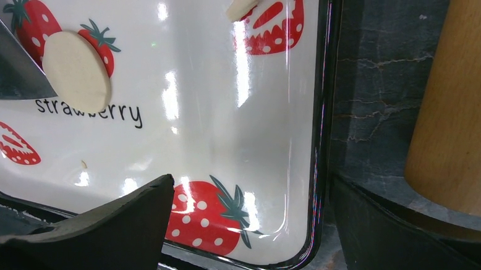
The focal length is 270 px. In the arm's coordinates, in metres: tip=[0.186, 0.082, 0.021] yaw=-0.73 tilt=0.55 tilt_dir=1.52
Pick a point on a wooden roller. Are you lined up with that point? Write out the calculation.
Wooden roller: at (461, 163)
Where the gripper would land: (260, 167)
Error right in the picture ≈ 0.084 m
Error up in the picture ≈ 0.038 m
Picture right, in the arm's axes = (cos(yaw), sin(yaw)) = (cos(-0.73), sin(-0.73)) = (0.745, -0.667)
Picture up, in the arm's axes = (-sin(yaw), cos(yaw)) = (0.667, 0.745)
Move = error right × picture right + error up × picture up = 0.084 × (0.745, -0.667) + 0.038 × (0.667, 0.745) = (0.088, -0.028) m
Target = tip + move = (0.186, 0.082) + (0.088, -0.028) = (0.274, 0.054) m
Length of the move = √(0.088² + (-0.028)²) = 0.092 m
Lined up (within 0.02 m)? 0.092 ≥ 0.02, so no
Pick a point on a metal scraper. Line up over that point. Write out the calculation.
Metal scraper: at (20, 83)
Where the gripper would land: (260, 167)
Error right in the picture ≈ -0.185 m
Error up in the picture ≈ 0.039 m
Picture right, in the arm's axes = (cos(yaw), sin(yaw)) = (cos(-0.73), sin(-0.73)) = (0.745, -0.667)
Picture up, in the arm's axes = (-sin(yaw), cos(yaw)) = (0.667, 0.745)
Move = error right × picture right + error up × picture up = -0.185 × (0.745, -0.667) + 0.039 × (0.667, 0.745) = (-0.112, 0.152) m
Target = tip + move = (0.186, 0.082) + (-0.112, 0.152) = (0.074, 0.234) m
Length of the move = √((-0.112)² + 0.152²) = 0.189 m
Lined up already (within 0.02 m)? 0.189 ≥ 0.02, so no
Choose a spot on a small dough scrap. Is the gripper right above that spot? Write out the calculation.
Small dough scrap: at (73, 67)
Where the gripper would land: (260, 167)
Error right in the picture ≈ -0.132 m
Error up in the picture ≈ 0.052 m
Picture right, in the arm's axes = (cos(yaw), sin(yaw)) = (cos(-0.73), sin(-0.73)) = (0.745, -0.667)
Picture up, in the arm's axes = (-sin(yaw), cos(yaw)) = (0.667, 0.745)
Move = error right × picture right + error up × picture up = -0.132 × (0.745, -0.667) + 0.052 × (0.667, 0.745) = (-0.064, 0.127) m
Target = tip + move = (0.186, 0.082) + (-0.064, 0.127) = (0.122, 0.209) m
Length of the move = √((-0.064)² + 0.127²) = 0.142 m
Lined up (within 0.02 m)? 0.142 ≥ 0.02, so no
